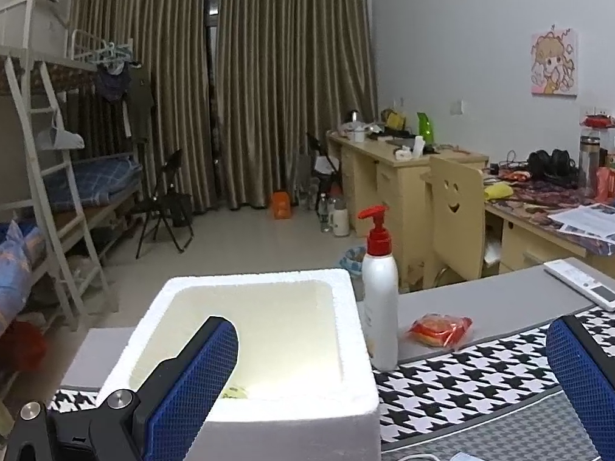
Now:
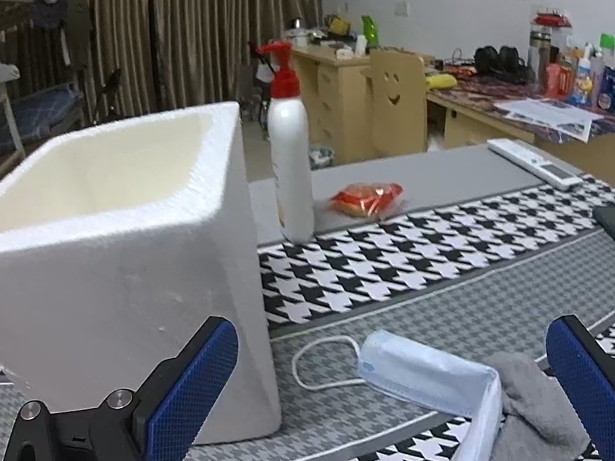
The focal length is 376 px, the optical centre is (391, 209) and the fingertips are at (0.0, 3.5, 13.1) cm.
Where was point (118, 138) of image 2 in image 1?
[243, 293]
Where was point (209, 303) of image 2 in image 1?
[362, 456]
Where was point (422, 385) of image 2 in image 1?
out of view
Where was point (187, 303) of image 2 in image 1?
[346, 456]
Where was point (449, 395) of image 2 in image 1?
out of view
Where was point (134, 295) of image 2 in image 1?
[310, 452]
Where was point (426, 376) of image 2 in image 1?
out of view
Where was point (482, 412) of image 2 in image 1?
out of view
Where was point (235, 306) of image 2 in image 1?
[377, 455]
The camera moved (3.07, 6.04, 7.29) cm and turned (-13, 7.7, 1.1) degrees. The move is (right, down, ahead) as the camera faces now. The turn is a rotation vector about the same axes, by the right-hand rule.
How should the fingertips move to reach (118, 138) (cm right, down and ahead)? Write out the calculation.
Same point in image 1: (243, 293)
Lens distortion: too large to triangulate
Depth ≈ 22.0 cm
Right of the camera ≈ -20.1 cm
Down from the camera ≈ -5.3 cm
From the fingertips = (right, down, depth) − fingertips = (-20.1, -5.3, 22.0) − (0.0, 3.5, 13.1) = (-20.1, -8.8, 8.9) cm
Between the fingers? no
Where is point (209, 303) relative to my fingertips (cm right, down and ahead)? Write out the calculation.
Same point in image 1: (362, 456)
Lens distortion: too large to triangulate
Depth ≈ 13.1 cm
Right of the camera ≈ -7.1 cm
Down from the camera ≈ 3.7 cm
From the fingertips = (right, down, depth) − fingertips = (-7.1, 3.7, 13.1) − (0.0, 3.5, 13.1) = (-7.1, 0.2, 0.0) cm
Between the fingers? no
